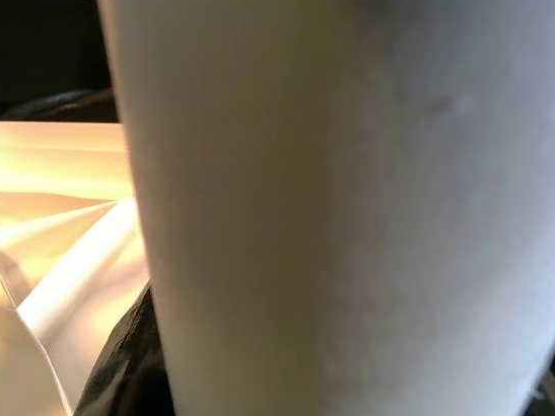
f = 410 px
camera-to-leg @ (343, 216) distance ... 2 inches
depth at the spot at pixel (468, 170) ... 2 inches
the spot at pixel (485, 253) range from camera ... 2 inches
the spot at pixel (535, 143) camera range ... 2 inches
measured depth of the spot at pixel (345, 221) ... 2 inches
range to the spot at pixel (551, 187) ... 2 inches
